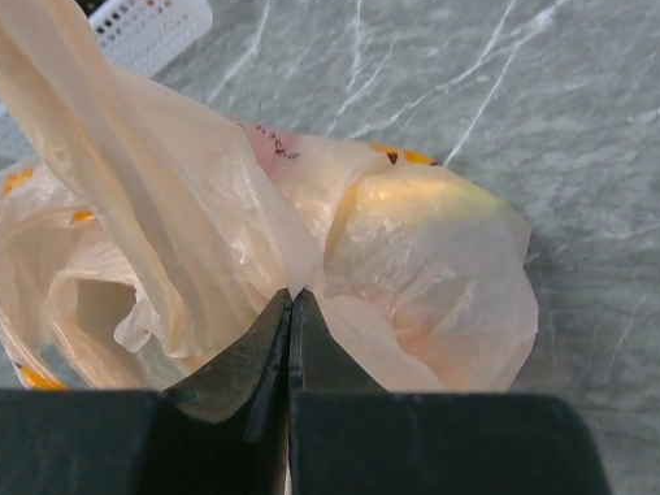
<question>how far away is the point at (x=88, y=192) from the camera in this shot</question>
<answer>144mm</answer>
<question>how far away is the point at (x=467, y=355) from the camera in this shot</question>
<answer>241mm</answer>
<question>how far away is the point at (x=556, y=360) from the camera in this shot</question>
<answer>273mm</answer>
